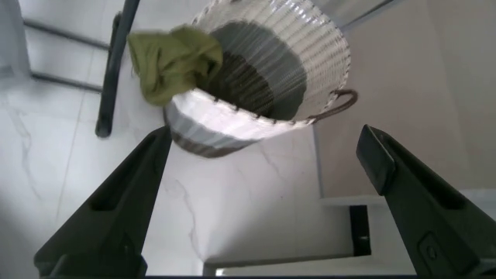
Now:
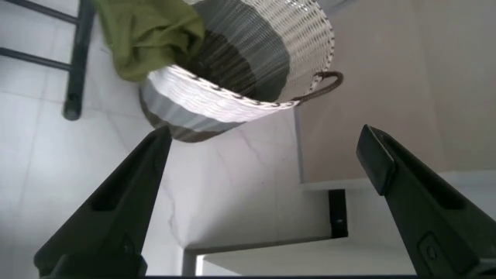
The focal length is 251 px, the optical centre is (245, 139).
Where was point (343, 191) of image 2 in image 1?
[365, 207]
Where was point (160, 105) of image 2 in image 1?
[182, 125]
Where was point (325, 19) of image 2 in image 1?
[342, 37]
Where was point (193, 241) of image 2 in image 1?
[212, 255]
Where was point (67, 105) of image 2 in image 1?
[99, 125]
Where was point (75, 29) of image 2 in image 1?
[108, 56]
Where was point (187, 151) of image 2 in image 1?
[208, 166]
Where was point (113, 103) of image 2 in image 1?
[140, 121]
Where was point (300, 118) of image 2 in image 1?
[318, 134]
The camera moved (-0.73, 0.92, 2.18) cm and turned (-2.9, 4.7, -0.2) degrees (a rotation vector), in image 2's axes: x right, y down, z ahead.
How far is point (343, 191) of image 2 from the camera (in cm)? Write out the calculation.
Same point in image 1: (365, 207)
Lens distortion: small
Without the rotation = (365, 207) rotated by (2.9, -4.7, 0.2) degrees = (339, 192)
Parallax in x = 339 - 343 = -4 px, too small to triangulate
Depth: about 125.7 cm
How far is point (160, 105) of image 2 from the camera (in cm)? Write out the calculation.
Same point in image 1: (182, 125)
Lens distortion: small
Without the rotation = (182, 125) rotated by (2.9, -4.7, 0.2) degrees = (159, 111)
Parallax in y = 111 - 105 = 6 px, too small to triangulate
Depth: about 54.1 cm
